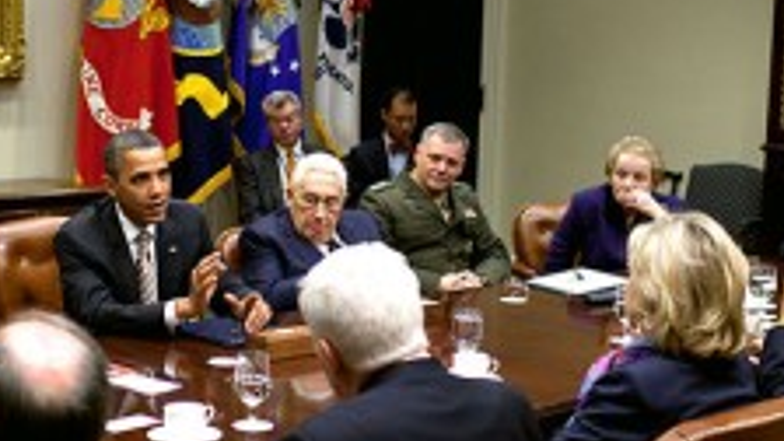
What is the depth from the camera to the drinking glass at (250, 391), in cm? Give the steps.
Edges: (252, 348), (252, 434)
Actual span parallel to the image plane ≈ 16.6 cm
Span in the image = 434 - 348 = 86 px
Focal length ≈ 1520 px
Depth = focal length × actual span / span in the image = 1520 × 16.6 / 86 = 293.4 cm
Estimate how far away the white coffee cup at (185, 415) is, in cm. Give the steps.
Edges: (162, 412), (214, 414)
Actual span parallel to the image plane ≈ 10.0 cm
Span in the image = √((214 - 162)² + (414 - 412)²) = 52 px
Depth = focal length × actual span / span in the image = 1520 × 10.0 / 52 = 292.3 cm
